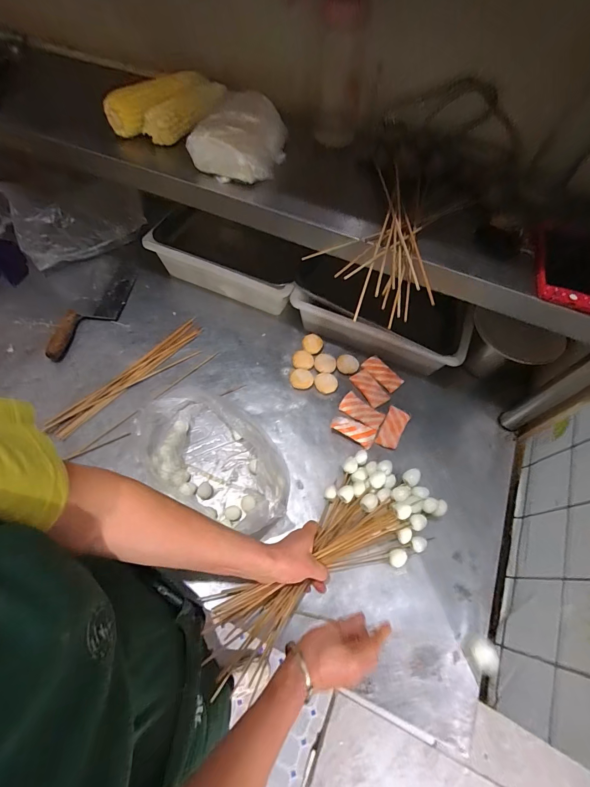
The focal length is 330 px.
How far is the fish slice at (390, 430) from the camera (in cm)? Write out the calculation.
Opposite edges: (401, 409), (383, 447)
Physical span ≈ 7.9 cm
Apparent span = √((401 - 383)² + (447 - 409)²) = 42 px
Depth = focal length × physical span / apparent span = 330 × 7.9 / 42 = 62.1 cm
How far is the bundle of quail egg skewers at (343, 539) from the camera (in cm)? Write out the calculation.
Opposite edges: (420, 471), (222, 672)
Physical span ≈ 41.6 cm
Apparent span = √((420 - 222)² + (672 - 471)²) = 282 px
Depth = focal length × physical span / apparent span = 330 × 41.6 / 282 = 48.7 cm
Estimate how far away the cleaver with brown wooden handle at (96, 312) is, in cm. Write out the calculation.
Opposite edges: (45, 350), (133, 287)
Physical span ≈ 21.8 cm
Apparent span = √((133 - 45)² + (350 - 287)²) = 108 px
Depth = focal length × physical span / apparent span = 330 × 21.8 / 108 = 66.6 cm
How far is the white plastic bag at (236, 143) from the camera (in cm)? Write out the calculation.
Opposite edges: (186, 138), (286, 138)
Physical span ≈ 14.5 cm
Apparent span = 286 - 186 = 100 px
Depth = focal length × physical span / apparent span = 330 × 14.5 / 100 = 47.9 cm
